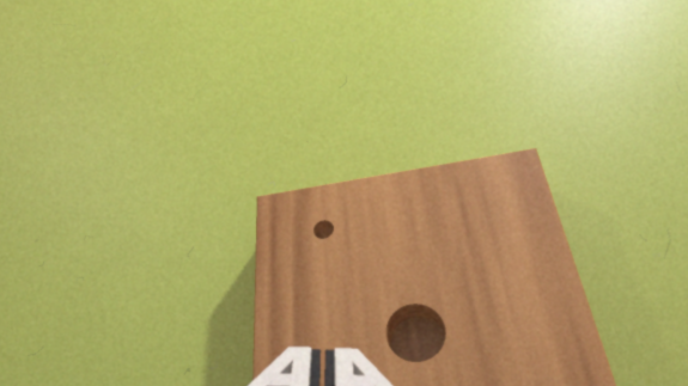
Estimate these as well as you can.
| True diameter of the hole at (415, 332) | 1.4 cm |
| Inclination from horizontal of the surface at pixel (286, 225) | 0° |
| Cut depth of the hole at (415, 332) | 0.9 cm |
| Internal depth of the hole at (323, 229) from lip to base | 0.4 cm |
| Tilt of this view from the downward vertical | 35° |
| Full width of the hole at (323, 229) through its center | 0.6 cm |
